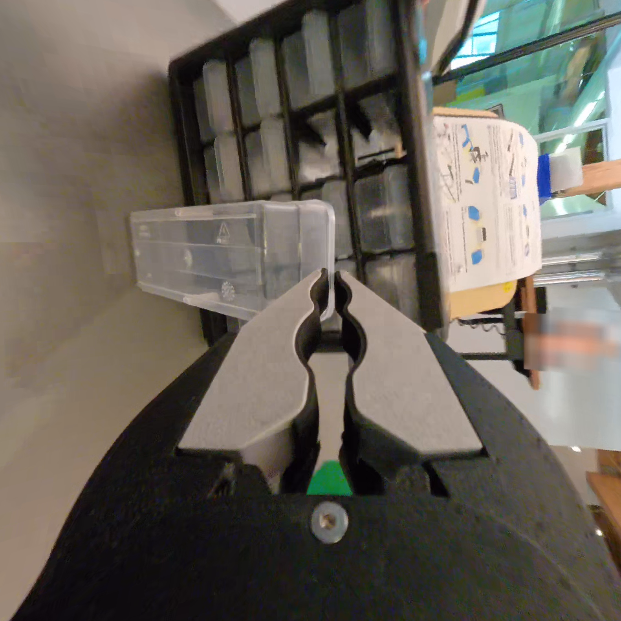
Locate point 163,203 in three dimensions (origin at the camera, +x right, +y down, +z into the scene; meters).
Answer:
(-0.123, -0.092, 0.279)

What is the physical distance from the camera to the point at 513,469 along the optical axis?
59 mm

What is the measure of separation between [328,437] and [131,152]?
1.547 ft

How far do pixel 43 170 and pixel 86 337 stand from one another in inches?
4.16

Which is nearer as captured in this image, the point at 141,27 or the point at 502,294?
the point at 141,27

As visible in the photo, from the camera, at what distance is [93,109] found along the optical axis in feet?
0.762

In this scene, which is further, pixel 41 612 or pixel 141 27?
pixel 141 27

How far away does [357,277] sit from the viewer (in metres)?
0.239

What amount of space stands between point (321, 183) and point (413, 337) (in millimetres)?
189

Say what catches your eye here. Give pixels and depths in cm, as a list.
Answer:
- black plastic multi-drawer cabinet [302,138]: 25.9 cm

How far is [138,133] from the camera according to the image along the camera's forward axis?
26.2 cm

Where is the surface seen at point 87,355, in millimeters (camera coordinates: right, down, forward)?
(-144, 29, 220)

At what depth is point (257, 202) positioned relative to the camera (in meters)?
0.152

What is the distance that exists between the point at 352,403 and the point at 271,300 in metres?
0.094

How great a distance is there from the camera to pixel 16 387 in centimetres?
18.7

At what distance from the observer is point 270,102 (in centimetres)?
25.0

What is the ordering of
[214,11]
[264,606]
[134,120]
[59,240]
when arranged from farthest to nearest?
[214,11] → [134,120] → [59,240] → [264,606]

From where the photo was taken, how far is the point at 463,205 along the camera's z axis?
510 millimetres
